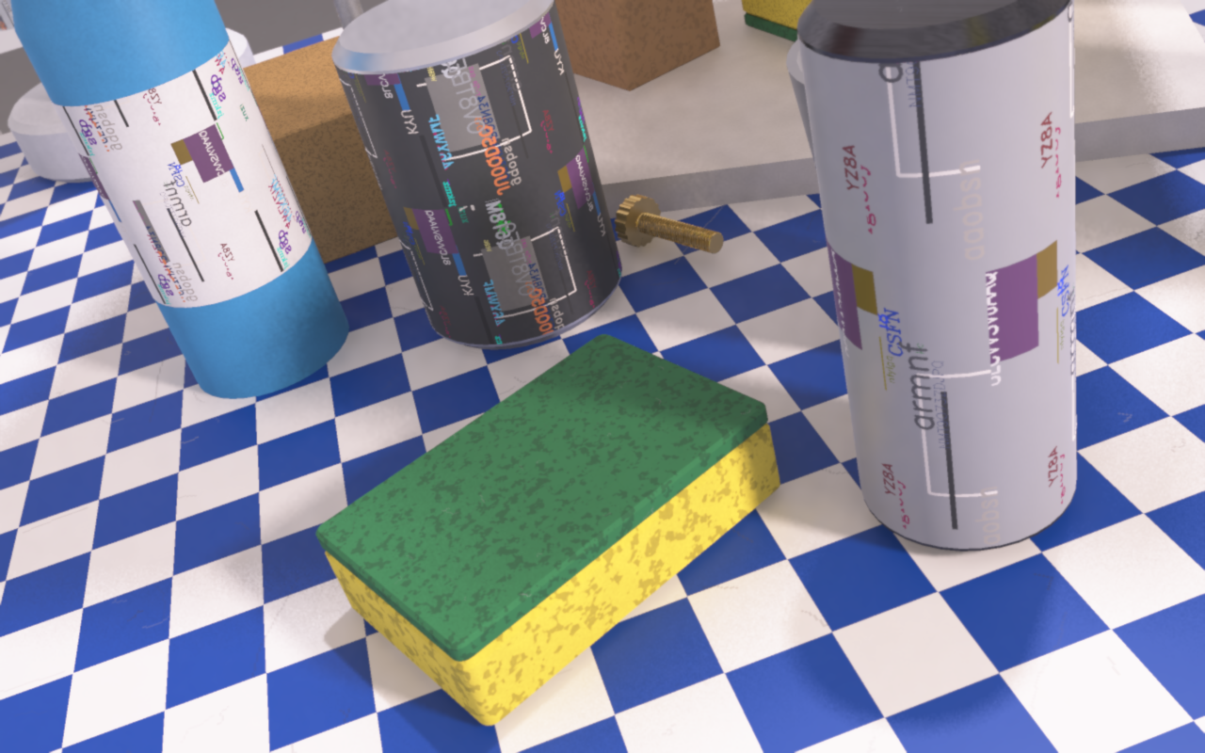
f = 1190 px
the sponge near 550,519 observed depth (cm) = 29.3
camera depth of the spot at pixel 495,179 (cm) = 37.7
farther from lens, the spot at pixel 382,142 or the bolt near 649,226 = bolt near 649,226
